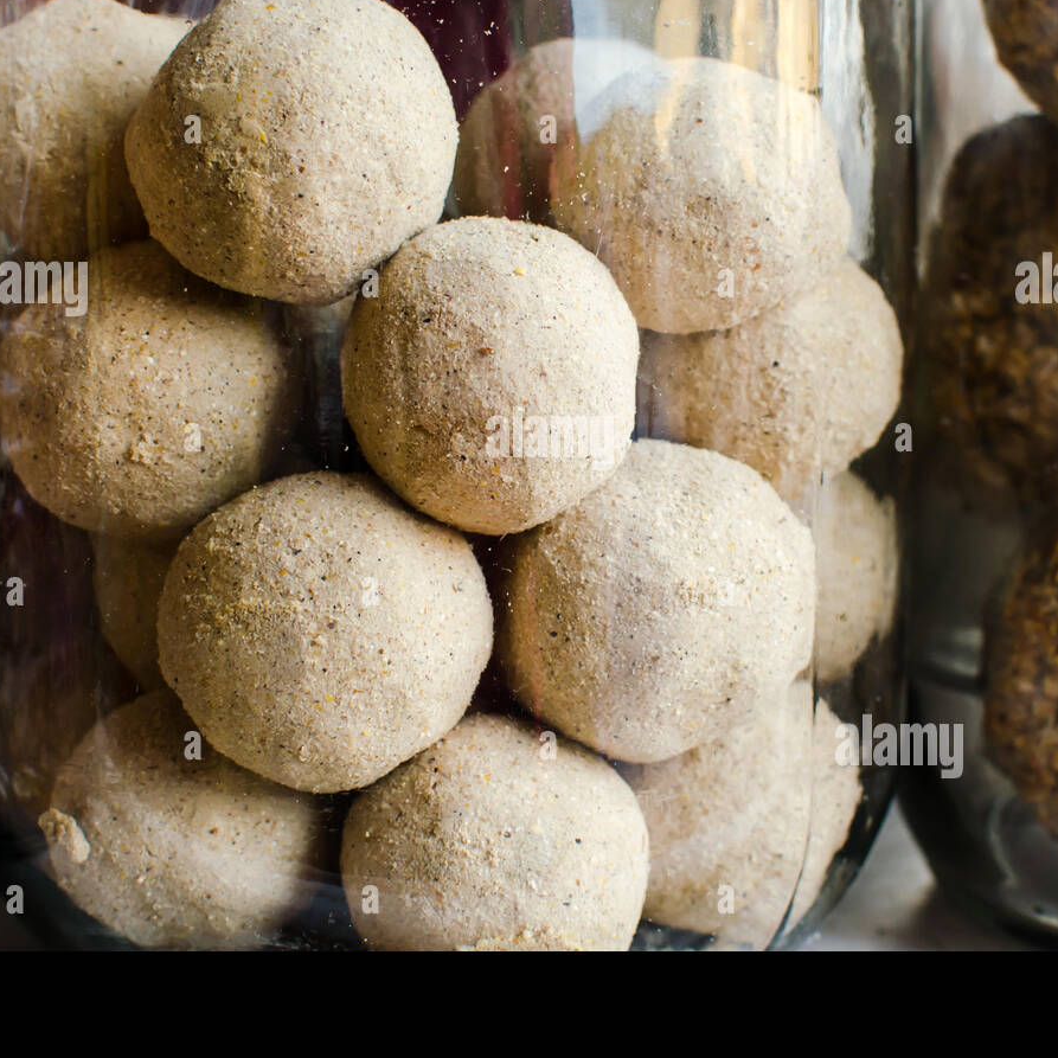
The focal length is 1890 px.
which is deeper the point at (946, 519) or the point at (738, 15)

The point at (946, 519) is further away.

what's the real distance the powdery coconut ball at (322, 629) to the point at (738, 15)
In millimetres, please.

roughly 113 mm

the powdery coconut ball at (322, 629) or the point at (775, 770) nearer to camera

The powdery coconut ball at (322, 629), I think.

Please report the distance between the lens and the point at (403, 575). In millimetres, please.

Maybe 252 mm.

